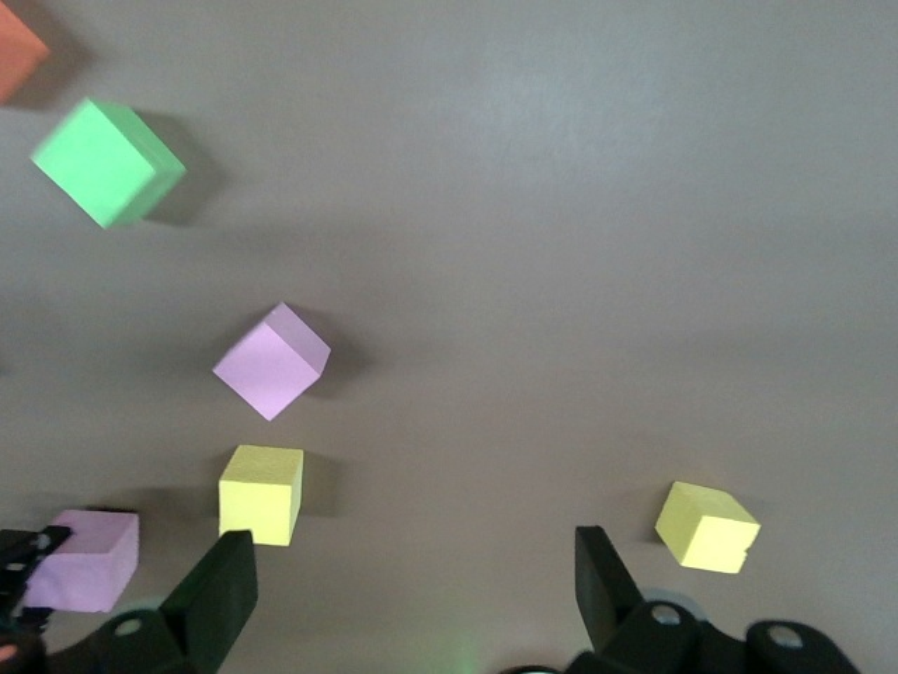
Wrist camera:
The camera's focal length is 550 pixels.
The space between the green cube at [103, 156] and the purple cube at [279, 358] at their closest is 0.117 m.
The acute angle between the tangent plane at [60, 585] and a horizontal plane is 1 degree.
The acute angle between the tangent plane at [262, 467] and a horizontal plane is 87 degrees.
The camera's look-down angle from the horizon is 72 degrees.
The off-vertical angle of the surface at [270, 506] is 89 degrees.
